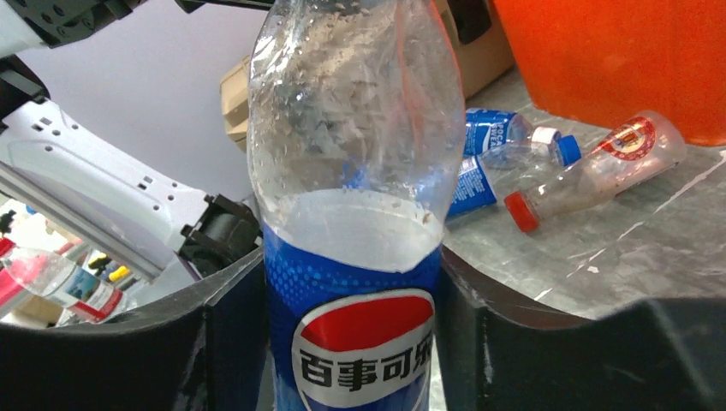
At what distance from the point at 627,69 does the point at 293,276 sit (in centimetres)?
38.6

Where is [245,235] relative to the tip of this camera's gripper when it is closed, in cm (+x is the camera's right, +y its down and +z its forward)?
(-14.2, 1.9, 29.1)

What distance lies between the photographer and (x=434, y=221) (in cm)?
10.5

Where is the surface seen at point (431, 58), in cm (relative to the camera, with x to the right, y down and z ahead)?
(1.6, -3.7, 9.6)

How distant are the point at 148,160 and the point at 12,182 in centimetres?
18.8

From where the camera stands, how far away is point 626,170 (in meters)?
0.315

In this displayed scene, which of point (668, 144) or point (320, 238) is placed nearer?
point (320, 238)

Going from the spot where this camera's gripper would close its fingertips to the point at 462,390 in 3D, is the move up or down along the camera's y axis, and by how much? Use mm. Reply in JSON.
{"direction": "down", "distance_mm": 30}

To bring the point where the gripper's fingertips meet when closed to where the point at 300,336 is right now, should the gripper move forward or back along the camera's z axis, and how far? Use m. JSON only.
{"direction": "back", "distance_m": 0.048}

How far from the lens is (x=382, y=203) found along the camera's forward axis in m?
0.096

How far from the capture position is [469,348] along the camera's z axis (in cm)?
8.9

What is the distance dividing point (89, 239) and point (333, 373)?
74.5 cm

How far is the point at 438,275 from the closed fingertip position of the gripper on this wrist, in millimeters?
44

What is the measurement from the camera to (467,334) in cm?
9.1

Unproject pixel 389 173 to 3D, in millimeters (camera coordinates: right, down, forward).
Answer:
(5, -8, 97)

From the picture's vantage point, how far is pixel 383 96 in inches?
3.64

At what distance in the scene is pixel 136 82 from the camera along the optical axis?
60.4 cm

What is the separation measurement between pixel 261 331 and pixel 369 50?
0.303ft

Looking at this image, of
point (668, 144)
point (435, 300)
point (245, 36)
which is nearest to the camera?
point (435, 300)

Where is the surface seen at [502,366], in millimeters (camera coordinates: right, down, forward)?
(24, 30, 67)

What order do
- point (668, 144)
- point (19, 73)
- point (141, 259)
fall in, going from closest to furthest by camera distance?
point (668, 144) → point (19, 73) → point (141, 259)

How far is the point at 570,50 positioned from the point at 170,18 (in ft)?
1.880

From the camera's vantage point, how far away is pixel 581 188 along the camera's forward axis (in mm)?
334

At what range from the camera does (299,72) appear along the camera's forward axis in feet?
0.299

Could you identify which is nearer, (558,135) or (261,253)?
(261,253)

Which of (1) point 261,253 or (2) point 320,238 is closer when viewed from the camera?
(2) point 320,238

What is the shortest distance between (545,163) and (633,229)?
104 millimetres
